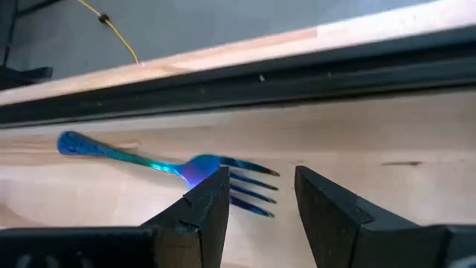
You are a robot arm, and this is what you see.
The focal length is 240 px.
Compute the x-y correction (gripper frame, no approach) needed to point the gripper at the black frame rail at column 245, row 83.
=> Left by 0.9 cm / up by 3.7 cm.
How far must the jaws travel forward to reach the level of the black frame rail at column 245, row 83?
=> 2.9 cm.
